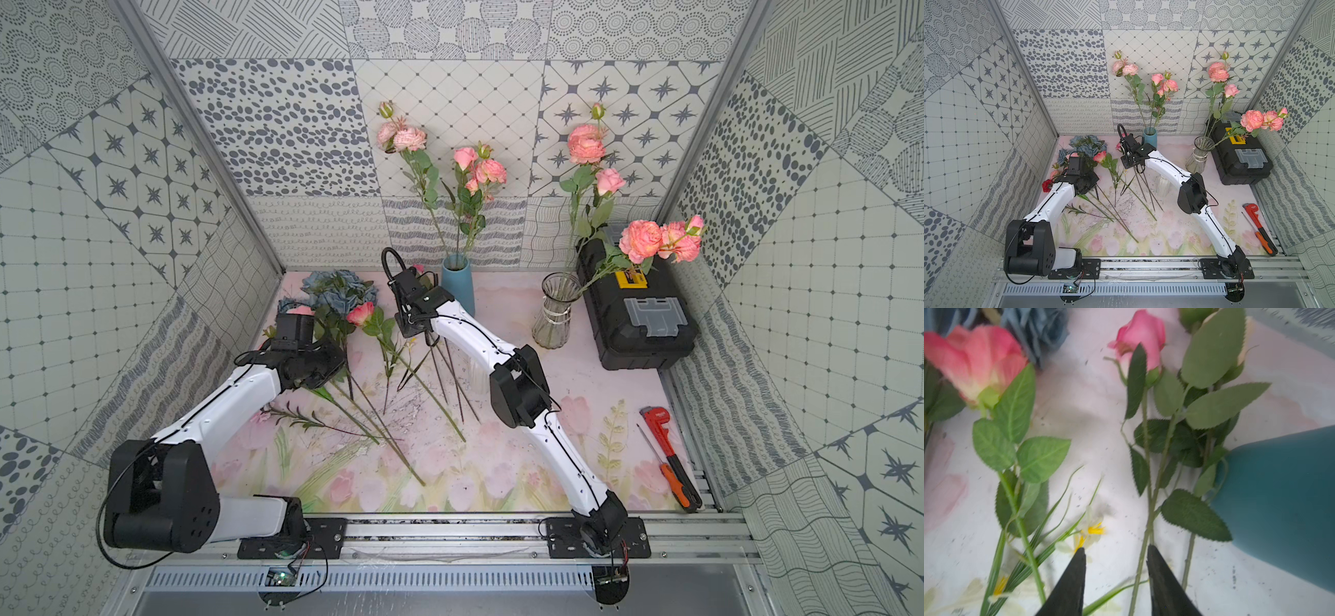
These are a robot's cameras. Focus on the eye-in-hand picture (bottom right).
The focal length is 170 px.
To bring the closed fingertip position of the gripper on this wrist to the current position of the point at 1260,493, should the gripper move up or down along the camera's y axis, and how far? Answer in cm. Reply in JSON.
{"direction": "up", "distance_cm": 3.0}

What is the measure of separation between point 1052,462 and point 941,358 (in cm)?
11.0

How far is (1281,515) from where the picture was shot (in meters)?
0.11

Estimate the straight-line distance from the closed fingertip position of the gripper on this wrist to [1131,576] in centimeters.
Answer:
9.2

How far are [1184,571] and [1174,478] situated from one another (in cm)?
8.5

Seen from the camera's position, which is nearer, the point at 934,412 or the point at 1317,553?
the point at 1317,553

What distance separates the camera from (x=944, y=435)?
0.16m

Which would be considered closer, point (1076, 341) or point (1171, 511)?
point (1171, 511)

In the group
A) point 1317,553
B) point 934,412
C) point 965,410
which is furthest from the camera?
point 965,410

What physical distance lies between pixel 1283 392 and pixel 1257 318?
9.7 cm

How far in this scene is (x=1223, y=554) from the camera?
0.18 metres

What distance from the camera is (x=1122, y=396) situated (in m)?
0.19

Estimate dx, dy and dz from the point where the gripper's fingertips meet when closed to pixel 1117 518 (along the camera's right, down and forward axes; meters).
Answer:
(-0.004, 0.003, 0.078)

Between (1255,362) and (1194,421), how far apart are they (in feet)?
0.41

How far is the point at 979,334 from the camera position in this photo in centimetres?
11.1

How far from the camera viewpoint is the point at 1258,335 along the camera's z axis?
212mm

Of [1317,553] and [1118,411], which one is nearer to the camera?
[1317,553]

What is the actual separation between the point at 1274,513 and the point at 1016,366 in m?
0.21

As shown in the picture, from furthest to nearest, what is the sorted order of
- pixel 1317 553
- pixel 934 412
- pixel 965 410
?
pixel 965 410, pixel 934 412, pixel 1317 553

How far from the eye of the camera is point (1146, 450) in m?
0.17

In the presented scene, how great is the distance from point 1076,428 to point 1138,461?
7.5 cm

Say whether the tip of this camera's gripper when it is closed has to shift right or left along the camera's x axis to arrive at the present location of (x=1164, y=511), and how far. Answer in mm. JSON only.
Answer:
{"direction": "right", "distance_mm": 37}

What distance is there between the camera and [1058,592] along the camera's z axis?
0.209ft

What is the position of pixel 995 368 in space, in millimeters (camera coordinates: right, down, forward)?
(-104, -68, 123)

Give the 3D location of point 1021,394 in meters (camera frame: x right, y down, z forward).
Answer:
(-0.083, -0.048, 0.124)

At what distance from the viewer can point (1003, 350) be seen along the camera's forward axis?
0.12 metres

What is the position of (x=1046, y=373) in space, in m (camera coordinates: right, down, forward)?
(-0.092, -0.092, 0.182)
